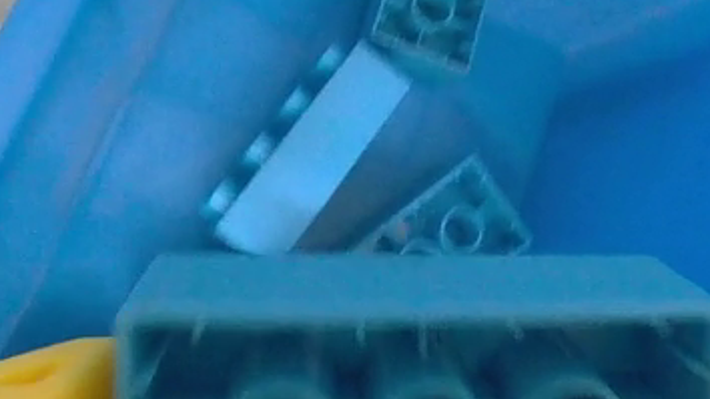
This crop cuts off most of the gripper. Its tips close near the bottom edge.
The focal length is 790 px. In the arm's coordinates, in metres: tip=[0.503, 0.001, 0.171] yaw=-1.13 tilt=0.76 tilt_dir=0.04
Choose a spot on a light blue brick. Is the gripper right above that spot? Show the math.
Light blue brick: pixel (424, 387)
Where the gripper would land: (425, 383)
Gap right in the image ~ -0.006 m
Gap up in the image ~ 0.002 m
Image right, in the arm's axes = (cos(yaw), sin(yaw)) = (cos(-1.13), sin(-1.13)) = (0.427, -0.904)
Image up, in the arm's axes = (-sin(yaw), cos(yaw)) = (0.904, 0.427)
Move = gap right * image right + gap up * image up = -0.006 * (0.427, -0.904) + 0.002 * (0.904, 0.427) = (-0.001, 0.006) m
New position = tip + move = (0.503, 0.001) + (-0.001, 0.006) = (0.502, 0.007) m
Distance to move = sqrt((-0.001)**2 + 0.006**2) = 0.006 m
Lined up (within 0.02 m)? 0.006 < 0.02, so yes
